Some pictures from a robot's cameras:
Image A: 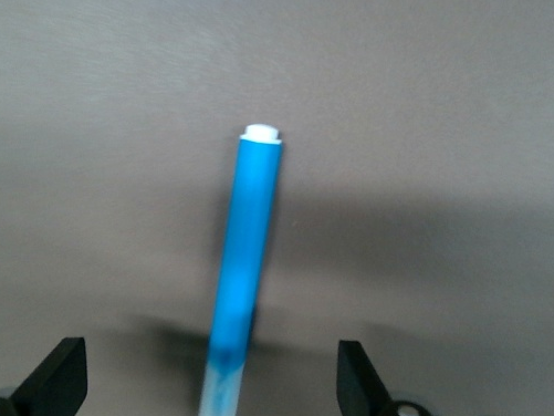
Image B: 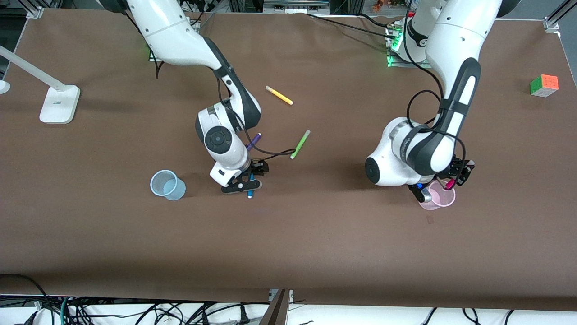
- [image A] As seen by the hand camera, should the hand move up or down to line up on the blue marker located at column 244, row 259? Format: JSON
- {"result": "up"}
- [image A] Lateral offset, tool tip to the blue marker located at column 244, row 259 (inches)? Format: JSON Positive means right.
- {"right_in": 0.4}
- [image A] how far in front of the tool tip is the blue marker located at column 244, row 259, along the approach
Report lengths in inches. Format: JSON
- {"result_in": 0.2}
